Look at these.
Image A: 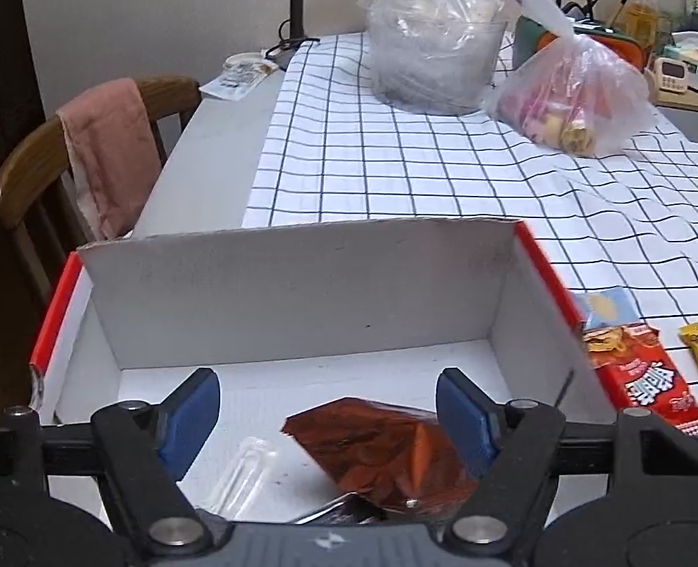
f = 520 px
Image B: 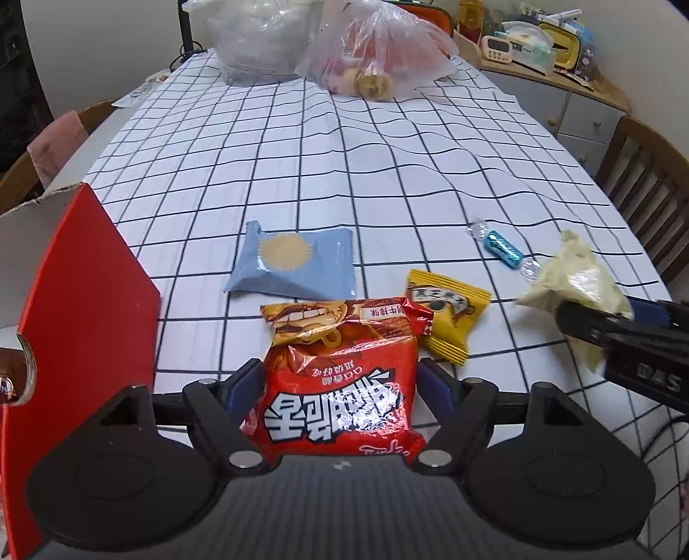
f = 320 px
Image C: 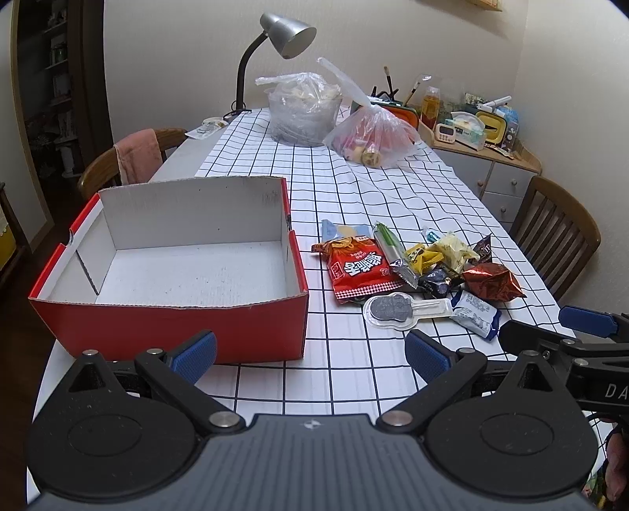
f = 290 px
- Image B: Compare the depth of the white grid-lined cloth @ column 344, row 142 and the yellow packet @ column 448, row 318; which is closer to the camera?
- I'd say the yellow packet.
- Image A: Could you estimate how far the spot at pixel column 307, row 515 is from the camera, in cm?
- Maybe 27.5 cm.
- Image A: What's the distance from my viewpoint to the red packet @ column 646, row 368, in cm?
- I'd estimate 32.1 cm.
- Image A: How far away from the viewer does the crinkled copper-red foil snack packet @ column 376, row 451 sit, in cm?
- Estimated at 24.2 cm.
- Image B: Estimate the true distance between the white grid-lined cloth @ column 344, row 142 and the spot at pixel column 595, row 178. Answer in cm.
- Somewhere around 94.8 cm.
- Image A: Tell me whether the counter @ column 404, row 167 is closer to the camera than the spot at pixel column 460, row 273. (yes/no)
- No
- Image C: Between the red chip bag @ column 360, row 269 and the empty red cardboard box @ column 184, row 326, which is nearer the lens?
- The empty red cardboard box, I think.
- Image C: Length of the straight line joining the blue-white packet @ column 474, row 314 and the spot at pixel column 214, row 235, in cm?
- Estimated: 38.5 cm.
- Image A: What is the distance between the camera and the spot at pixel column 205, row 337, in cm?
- Roughly 33.9 cm.
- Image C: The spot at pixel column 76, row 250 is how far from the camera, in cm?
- Approximately 27.9 cm.
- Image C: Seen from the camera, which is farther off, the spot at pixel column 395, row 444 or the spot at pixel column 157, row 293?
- That's the spot at pixel column 157, row 293.
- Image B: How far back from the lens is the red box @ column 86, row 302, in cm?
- The depth is 12.0 cm.
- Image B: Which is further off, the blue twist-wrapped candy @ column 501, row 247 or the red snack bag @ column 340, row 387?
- The blue twist-wrapped candy is more distant.
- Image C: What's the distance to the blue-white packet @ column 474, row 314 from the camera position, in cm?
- Roughly 34.5 cm.
